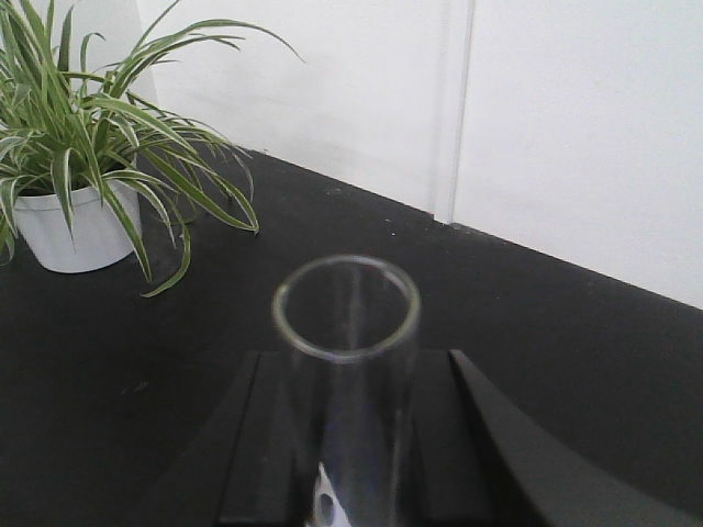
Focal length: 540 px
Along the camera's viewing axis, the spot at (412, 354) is 9cm out.
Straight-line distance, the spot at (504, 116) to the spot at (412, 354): 68cm.
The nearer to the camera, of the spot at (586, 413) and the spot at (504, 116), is the spot at (586, 413).
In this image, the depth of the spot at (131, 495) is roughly 47cm.
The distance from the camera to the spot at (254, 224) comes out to 82cm.
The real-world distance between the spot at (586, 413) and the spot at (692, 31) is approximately 40cm.
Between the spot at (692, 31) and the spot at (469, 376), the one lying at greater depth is the spot at (692, 31).
